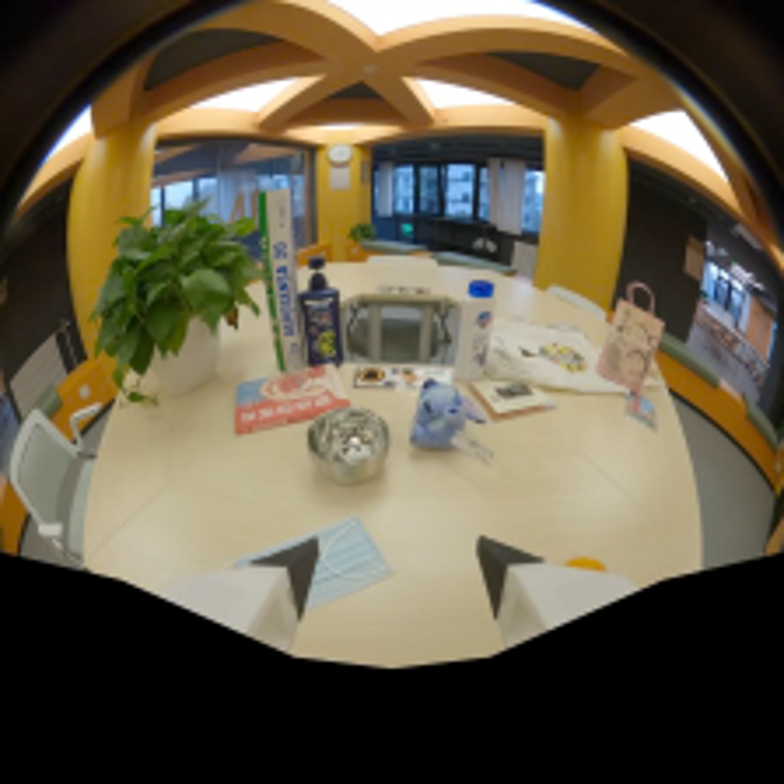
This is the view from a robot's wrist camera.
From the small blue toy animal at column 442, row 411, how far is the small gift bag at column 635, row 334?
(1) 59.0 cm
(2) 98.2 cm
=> 1
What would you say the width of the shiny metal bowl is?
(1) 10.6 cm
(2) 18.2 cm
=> 1
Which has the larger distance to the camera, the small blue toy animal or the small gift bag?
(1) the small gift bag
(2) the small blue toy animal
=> 1
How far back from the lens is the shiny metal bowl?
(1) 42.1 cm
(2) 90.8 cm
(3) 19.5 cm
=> 1
